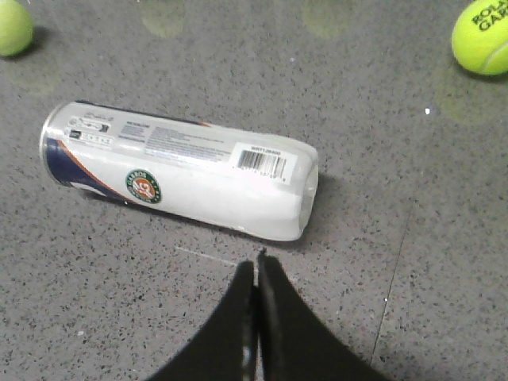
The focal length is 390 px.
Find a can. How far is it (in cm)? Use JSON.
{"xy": [248, 182], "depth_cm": 25.8}
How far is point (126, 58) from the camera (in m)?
0.468
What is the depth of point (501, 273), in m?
0.273
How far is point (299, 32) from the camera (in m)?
0.457
